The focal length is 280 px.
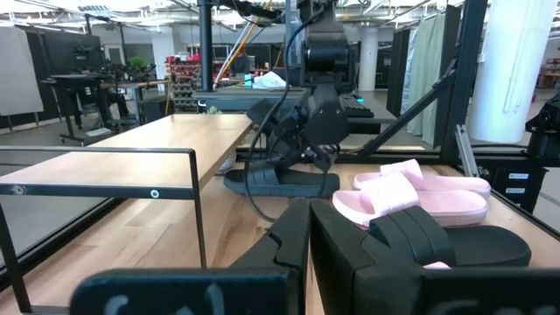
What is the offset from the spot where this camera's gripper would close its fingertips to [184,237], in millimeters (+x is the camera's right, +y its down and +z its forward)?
(-162, 100, 327)

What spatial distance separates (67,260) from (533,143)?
108.2 cm

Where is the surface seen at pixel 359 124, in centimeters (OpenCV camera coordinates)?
(27.2, -12.6, 100.2)

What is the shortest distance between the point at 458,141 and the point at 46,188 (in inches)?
31.78

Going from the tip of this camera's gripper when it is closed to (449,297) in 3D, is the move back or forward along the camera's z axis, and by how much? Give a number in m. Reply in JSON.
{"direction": "back", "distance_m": 0.074}

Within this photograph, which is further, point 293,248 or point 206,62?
point 206,62

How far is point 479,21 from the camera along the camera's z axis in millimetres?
618

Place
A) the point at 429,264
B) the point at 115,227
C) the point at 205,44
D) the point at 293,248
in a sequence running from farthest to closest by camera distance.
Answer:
the point at 205,44 > the point at 115,227 > the point at 429,264 > the point at 293,248

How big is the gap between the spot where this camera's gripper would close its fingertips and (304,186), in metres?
0.455

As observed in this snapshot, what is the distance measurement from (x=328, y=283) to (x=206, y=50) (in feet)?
3.906

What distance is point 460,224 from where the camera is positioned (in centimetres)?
44.3

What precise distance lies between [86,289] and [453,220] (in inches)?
19.85

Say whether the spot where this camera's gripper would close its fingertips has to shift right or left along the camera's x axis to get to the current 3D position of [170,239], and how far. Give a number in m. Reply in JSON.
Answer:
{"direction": "left", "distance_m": 0.182}

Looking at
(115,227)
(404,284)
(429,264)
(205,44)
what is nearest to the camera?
(404,284)

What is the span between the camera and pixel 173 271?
0.035 metres

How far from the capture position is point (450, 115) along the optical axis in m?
0.703

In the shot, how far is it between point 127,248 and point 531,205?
102.4cm

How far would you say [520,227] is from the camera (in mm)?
451

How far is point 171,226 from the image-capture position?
46.7 centimetres

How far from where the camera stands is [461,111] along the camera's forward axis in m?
0.696

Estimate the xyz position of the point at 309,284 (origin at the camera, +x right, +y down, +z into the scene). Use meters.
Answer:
(0.029, 0.132, 0.299)

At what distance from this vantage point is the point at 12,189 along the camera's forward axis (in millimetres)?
259

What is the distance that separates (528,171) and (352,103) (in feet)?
1.919

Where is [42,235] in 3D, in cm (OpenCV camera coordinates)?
(-35.0, 11.0, 40.8)

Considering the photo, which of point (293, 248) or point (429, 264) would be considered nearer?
point (293, 248)

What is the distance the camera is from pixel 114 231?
0.451m

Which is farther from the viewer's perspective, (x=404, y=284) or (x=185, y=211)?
(x=185, y=211)
